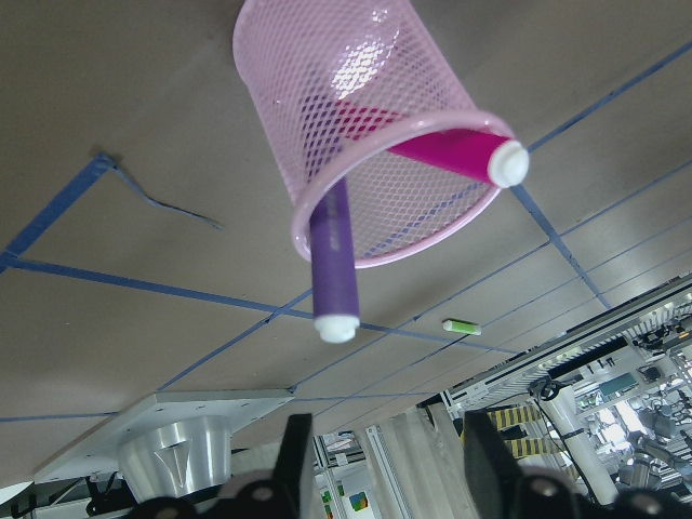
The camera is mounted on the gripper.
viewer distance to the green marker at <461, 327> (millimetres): 775
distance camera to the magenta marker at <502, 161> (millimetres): 154
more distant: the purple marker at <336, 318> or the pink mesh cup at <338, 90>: pink mesh cup
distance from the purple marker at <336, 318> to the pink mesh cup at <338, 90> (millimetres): 80
